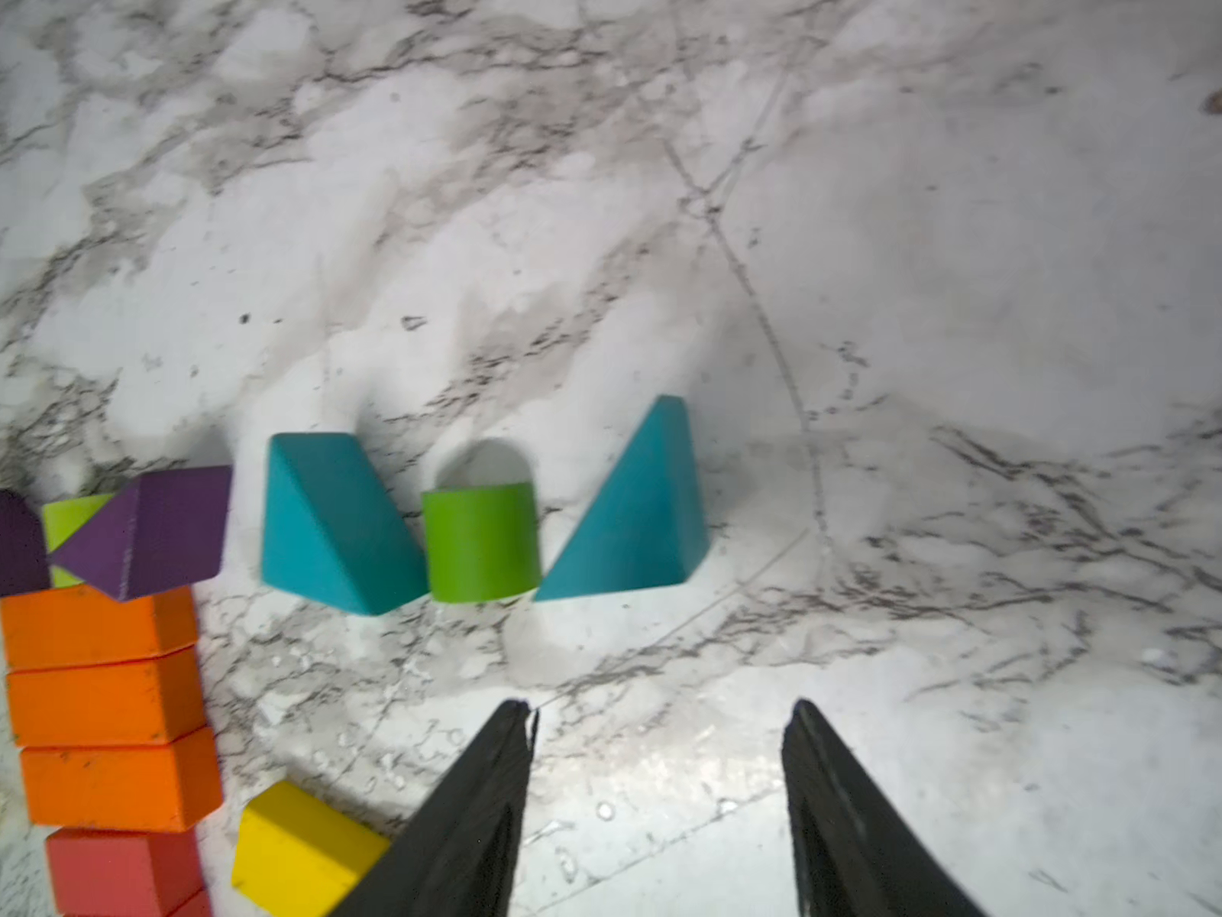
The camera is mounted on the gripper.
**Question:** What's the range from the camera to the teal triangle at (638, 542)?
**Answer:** 125 millimeters.

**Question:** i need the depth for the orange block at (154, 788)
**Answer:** 186 millimeters, roughly.

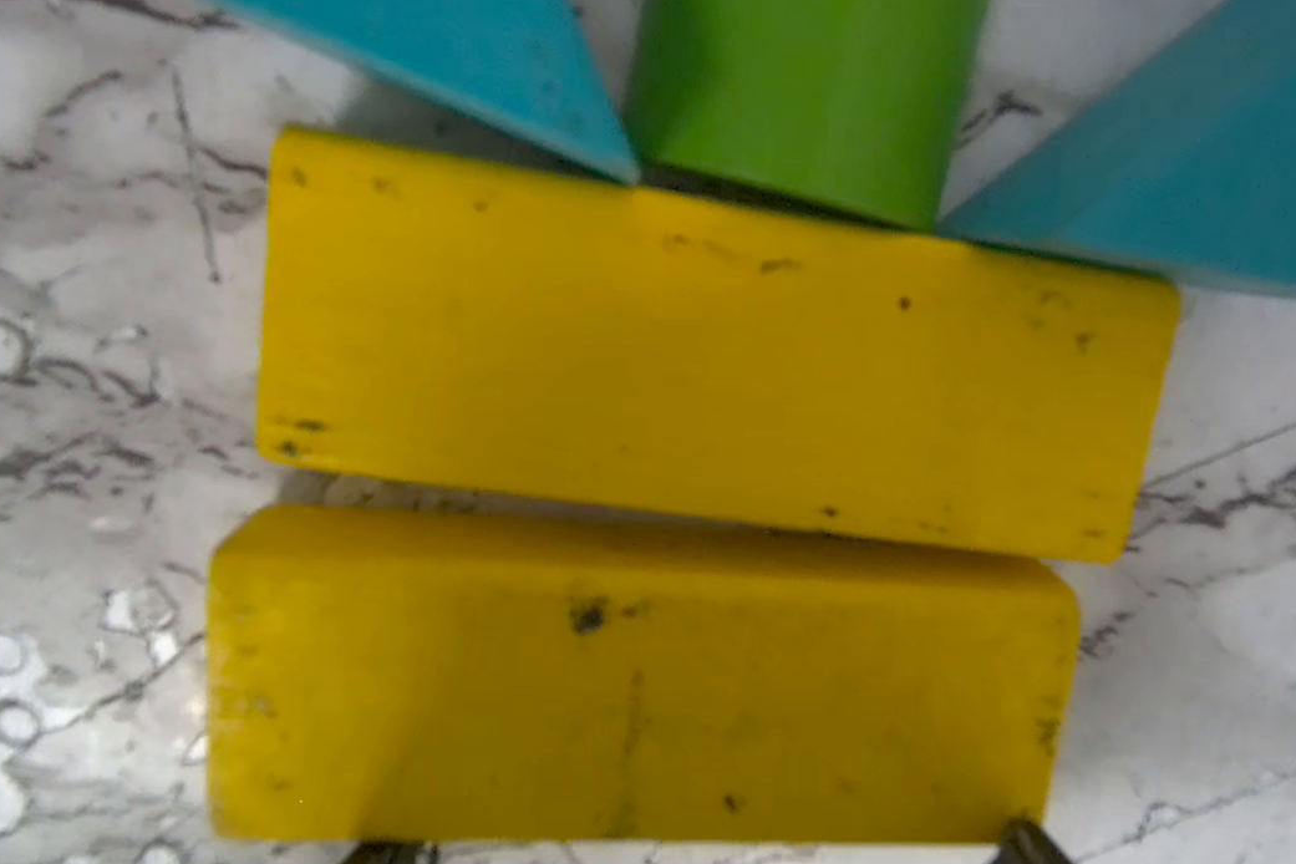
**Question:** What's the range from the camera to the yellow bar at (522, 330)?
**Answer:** 78 millimeters.

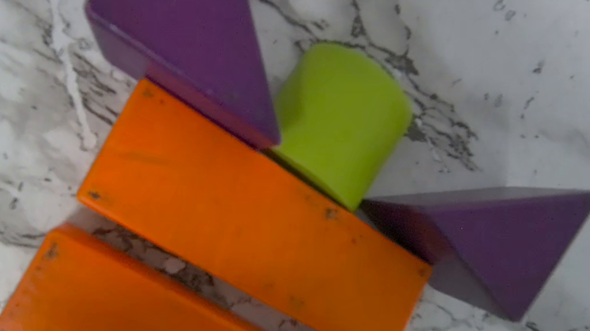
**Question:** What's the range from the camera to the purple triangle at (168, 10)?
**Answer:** 69 millimeters.

